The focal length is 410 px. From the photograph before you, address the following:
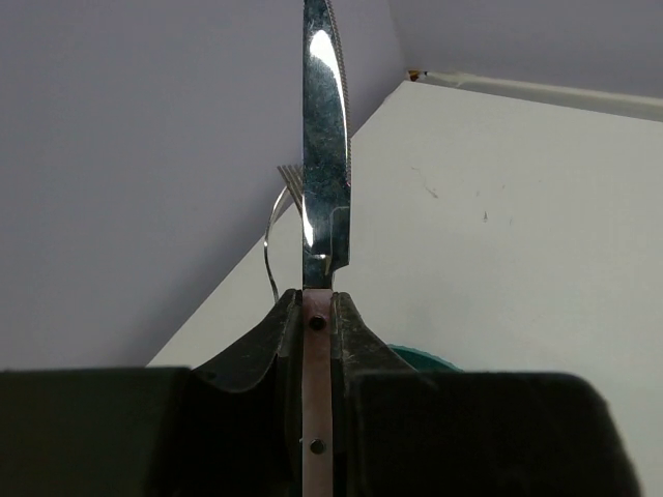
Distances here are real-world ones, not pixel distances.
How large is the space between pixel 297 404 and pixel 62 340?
303 mm

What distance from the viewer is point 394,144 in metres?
0.409

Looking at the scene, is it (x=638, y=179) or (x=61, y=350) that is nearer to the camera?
(x=638, y=179)

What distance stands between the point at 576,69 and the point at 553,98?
1.13 inches

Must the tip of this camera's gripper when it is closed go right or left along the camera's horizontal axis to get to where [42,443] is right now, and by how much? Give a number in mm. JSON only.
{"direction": "left", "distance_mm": 16}

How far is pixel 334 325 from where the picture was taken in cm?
11.0

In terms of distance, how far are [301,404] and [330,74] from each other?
9.9cm

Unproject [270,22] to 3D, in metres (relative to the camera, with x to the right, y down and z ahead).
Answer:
(-0.055, -0.200, 0.346)

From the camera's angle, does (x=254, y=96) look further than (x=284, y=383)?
Yes

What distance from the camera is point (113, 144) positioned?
0.978ft

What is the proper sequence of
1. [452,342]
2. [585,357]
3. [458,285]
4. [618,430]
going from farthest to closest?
[458,285] > [452,342] > [585,357] > [618,430]

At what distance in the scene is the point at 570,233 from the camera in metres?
0.286

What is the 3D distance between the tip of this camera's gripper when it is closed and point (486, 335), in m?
0.164

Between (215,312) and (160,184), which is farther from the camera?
(215,312)

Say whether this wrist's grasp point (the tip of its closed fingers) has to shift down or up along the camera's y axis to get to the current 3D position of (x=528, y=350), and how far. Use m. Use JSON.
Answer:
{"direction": "down", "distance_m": 0.044}

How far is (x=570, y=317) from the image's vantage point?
25.5 centimetres

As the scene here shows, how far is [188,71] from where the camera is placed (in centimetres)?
31.5

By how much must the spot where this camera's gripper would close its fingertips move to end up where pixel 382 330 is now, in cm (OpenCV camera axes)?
(4.1, 4.0, 14.8)

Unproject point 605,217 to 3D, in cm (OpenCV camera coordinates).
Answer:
(19.1, -2.6, 28.2)

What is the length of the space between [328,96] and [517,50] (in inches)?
13.67

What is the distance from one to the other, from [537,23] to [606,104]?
0.309 ft

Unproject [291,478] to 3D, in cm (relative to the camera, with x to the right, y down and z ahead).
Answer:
(-1.1, 5.5, 9.9)

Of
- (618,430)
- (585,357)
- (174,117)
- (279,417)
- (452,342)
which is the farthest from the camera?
(174,117)

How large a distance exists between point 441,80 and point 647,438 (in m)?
0.385

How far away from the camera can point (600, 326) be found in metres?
0.245

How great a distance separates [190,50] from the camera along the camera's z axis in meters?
0.310

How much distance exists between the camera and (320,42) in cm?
11.8
